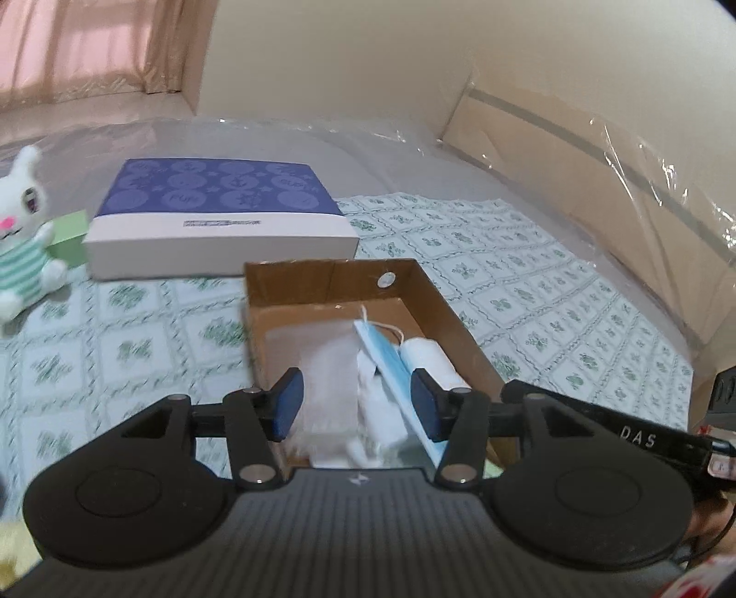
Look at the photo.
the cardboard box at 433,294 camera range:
16 in
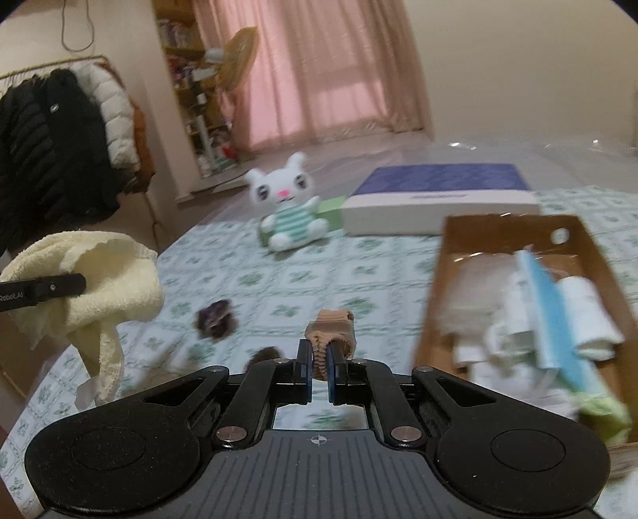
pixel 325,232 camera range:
22 in
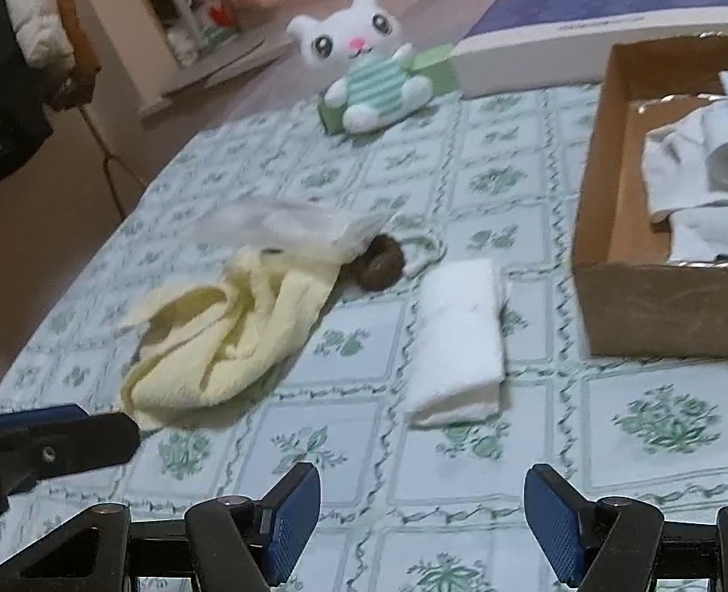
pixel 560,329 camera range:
12 in
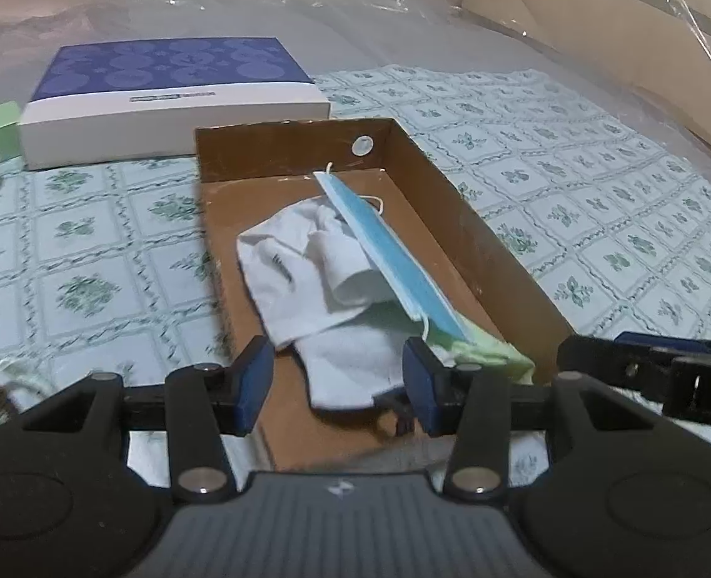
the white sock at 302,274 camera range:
13 in
